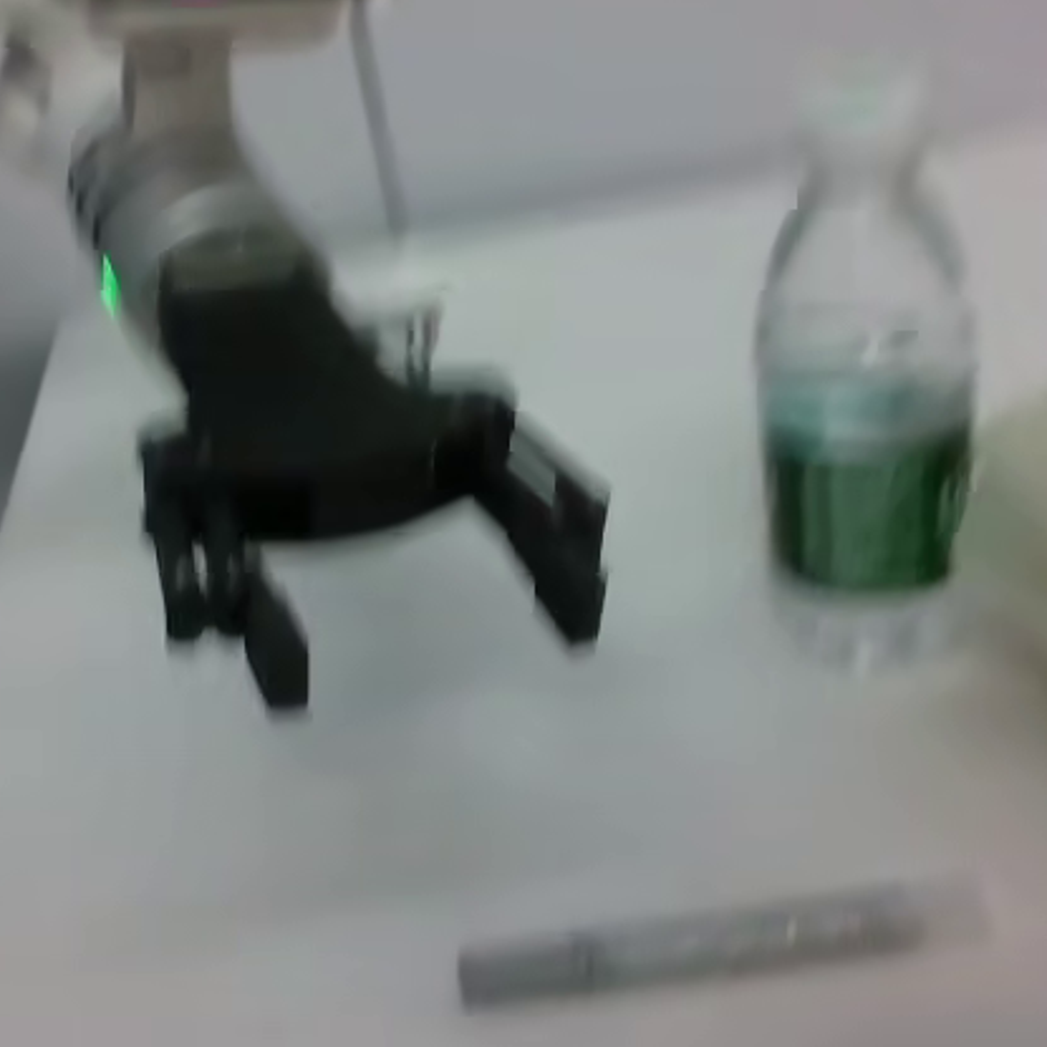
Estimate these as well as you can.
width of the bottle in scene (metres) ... 0.058
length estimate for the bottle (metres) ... 0.178
